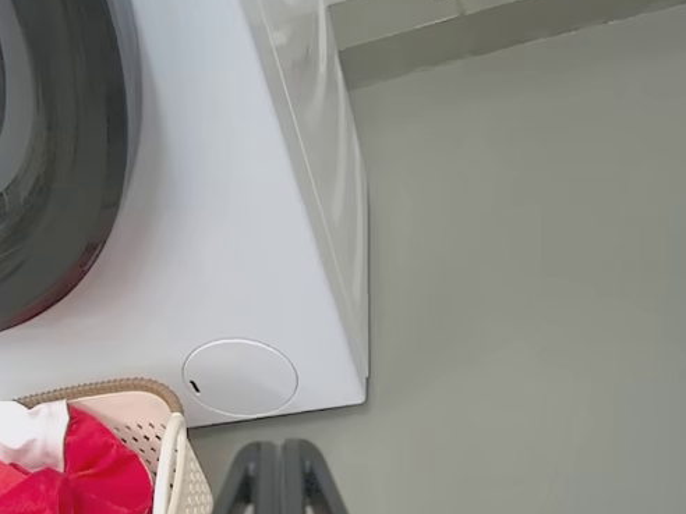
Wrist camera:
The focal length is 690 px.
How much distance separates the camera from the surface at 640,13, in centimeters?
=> Roughly 127.2 centimeters from the viewpoint.
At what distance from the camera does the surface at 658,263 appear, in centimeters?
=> 78.2 centimeters from the camera.
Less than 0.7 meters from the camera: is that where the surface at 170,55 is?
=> Yes
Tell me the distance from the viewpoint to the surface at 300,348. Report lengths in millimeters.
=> About 634 millimeters.
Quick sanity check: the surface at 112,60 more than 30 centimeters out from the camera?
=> Yes
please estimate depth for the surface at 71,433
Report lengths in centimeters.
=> Depth: 59.4 centimeters.
